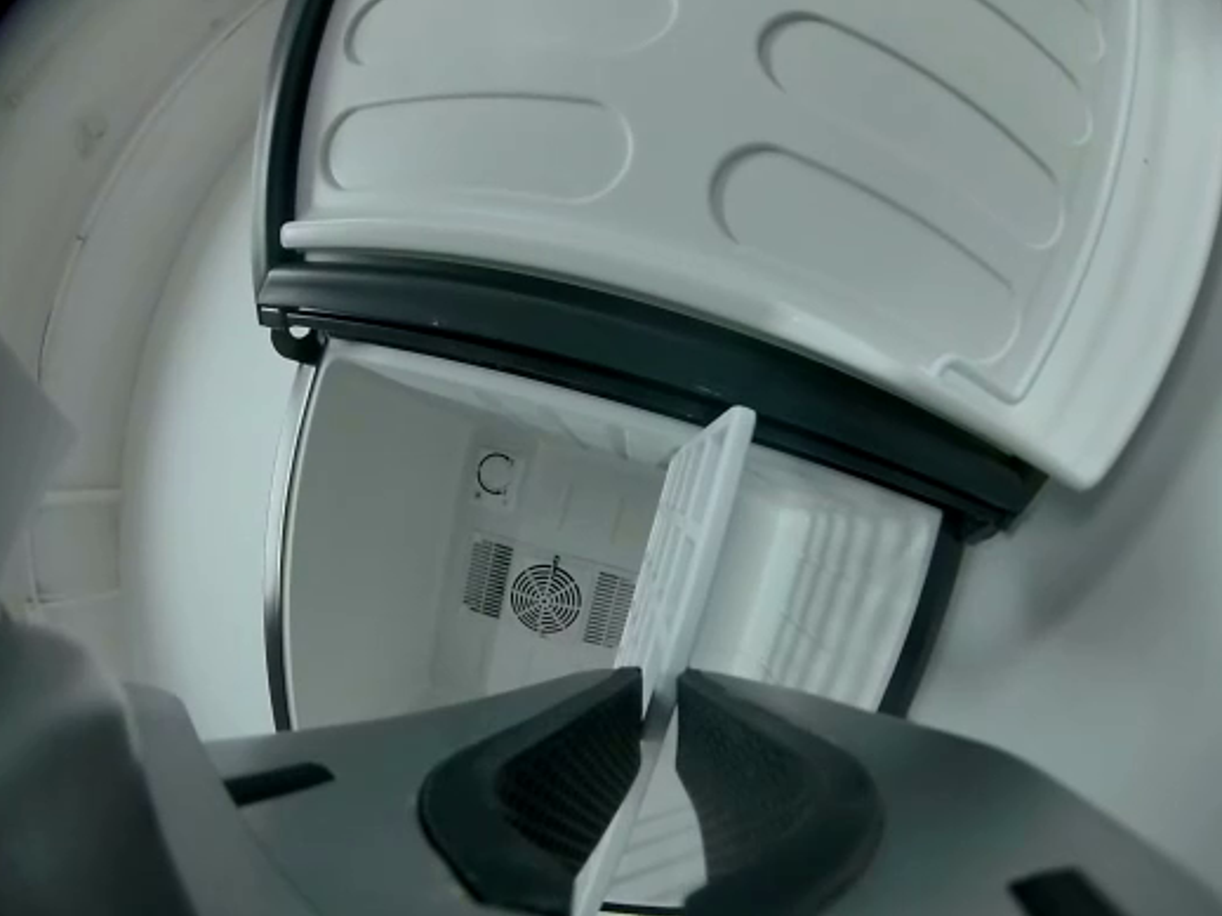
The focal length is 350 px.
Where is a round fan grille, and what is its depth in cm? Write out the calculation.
Pixel: (545, 594)
Edges: (521, 573), (571, 623)
Apparent span = √((571 - 521)² + (623 - 573)²) = 71 px
Physical span ≈ 8.3 cm
Depth = focal length × physical span / apparent span = 350 × 8.3 / 71 = 40.9 cm
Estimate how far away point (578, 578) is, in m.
0.398
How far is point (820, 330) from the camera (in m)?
0.099
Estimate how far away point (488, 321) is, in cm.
12.2
